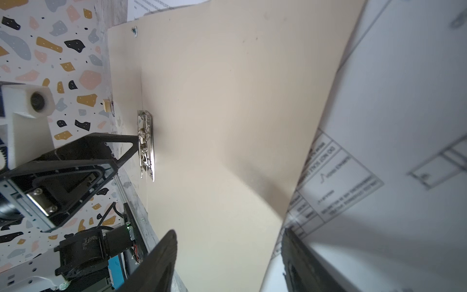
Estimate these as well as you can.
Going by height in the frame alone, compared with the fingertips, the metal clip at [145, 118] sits higher.
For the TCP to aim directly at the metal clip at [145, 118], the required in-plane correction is 11.6 cm to the left and 1.6 cm up.
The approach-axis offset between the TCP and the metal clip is 15.9 cm.
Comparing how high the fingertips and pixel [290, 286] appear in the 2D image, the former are higher.
